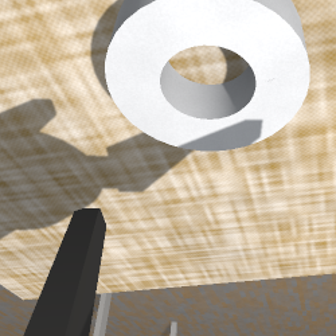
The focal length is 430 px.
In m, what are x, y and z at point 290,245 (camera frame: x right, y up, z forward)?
(0.076, -0.048, 0.262)

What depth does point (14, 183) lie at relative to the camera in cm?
23.2

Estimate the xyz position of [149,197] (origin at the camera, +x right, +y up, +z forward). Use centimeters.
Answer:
(-0.9, -1.5, 23.2)

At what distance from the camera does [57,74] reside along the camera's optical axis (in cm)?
17.2

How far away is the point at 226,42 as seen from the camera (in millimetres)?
130

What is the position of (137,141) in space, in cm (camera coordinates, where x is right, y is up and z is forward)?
(-1.3, 1.2, 19.8)

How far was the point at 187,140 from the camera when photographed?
16.6 centimetres

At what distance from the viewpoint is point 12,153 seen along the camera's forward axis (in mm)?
213

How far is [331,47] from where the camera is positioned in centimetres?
14.9

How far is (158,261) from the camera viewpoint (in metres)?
0.291

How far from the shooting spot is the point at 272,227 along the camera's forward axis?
0.248m

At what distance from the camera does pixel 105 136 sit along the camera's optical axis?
0.197m
